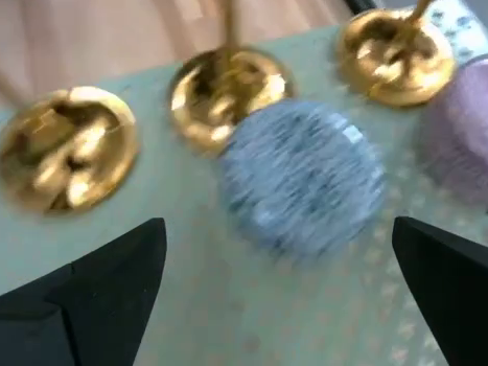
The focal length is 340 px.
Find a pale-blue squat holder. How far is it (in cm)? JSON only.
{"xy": [301, 185], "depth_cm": 12.3}
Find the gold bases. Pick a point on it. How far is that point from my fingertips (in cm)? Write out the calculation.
Where the fingertips would meet: pixel (290, 237), depth ≈ 10.9 cm
Gold bases: pixel (70, 149), depth ≈ 15.8 cm
Forward = object depth − fingertip depth = 15.8 − 10.9 = 4.9 cm
Right of the fingertips ≈ -9.7 cm
Down from the fingertips ≈ -3.3 cm
Straight-line distance = √(forward² + right² + down²) = √(4.9² + (-9.7)² + (-3.3)²) = 11.4 cm
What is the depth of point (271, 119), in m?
0.133
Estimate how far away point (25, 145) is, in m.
0.158
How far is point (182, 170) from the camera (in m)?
0.166
